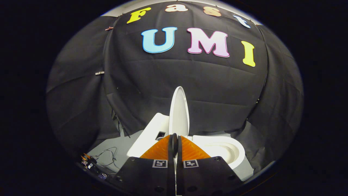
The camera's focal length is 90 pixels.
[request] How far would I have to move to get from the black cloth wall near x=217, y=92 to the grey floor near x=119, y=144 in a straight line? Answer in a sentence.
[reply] distance from the black cloth wall near x=217, y=92 to the grey floor near x=119, y=144 is roughly 1289 mm
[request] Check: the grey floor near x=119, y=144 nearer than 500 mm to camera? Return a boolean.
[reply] False
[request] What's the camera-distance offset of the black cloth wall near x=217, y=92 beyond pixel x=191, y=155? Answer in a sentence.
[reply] From the viewpoint, the black cloth wall near x=217, y=92 is farther than pixel x=191, y=155 by approximately 648 mm.
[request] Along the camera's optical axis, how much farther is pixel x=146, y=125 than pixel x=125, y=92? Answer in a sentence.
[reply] The depth of pixel x=146, y=125 minus the depth of pixel x=125, y=92 comes out to 197 mm.
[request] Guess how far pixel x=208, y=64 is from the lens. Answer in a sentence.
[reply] In this image, the depth of pixel x=208, y=64 is roughly 635 mm.
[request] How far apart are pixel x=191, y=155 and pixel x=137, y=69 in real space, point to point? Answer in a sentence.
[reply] The estimated distance from pixel x=137, y=69 to pixel x=191, y=155 is 838 mm.
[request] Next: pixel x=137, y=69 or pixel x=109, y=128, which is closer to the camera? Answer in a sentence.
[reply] In this photo, of pixel x=137, y=69 and pixel x=109, y=128, the one closer to the camera is pixel x=137, y=69.
